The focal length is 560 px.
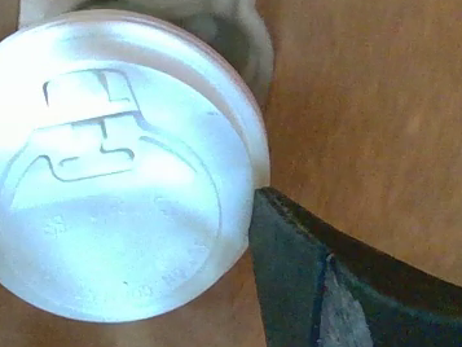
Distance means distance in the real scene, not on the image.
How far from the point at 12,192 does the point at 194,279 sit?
5.2 centimetres

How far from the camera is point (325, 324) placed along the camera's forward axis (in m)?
0.098

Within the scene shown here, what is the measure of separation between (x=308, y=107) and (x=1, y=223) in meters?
0.103

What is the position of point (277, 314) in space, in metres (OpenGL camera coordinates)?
(0.009, -0.030, -0.125)

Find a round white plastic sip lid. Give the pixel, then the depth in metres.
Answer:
(101,178), 0.138 metres

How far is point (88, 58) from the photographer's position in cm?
12.7

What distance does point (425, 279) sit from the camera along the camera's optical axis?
0.308ft

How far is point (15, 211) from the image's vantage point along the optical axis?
0.136m

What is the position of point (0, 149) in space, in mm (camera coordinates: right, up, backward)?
(-56, 6, -131)

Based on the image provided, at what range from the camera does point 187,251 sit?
0.147m

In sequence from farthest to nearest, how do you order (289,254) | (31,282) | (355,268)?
(31,282) → (289,254) → (355,268)

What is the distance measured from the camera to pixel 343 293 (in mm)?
90

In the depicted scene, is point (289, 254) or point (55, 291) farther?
point (55, 291)

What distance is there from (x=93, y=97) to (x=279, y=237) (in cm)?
5.3

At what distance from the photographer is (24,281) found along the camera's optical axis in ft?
0.471

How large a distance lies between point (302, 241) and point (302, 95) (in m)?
0.087

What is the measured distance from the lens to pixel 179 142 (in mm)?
138

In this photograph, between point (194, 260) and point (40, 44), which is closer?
point (40, 44)
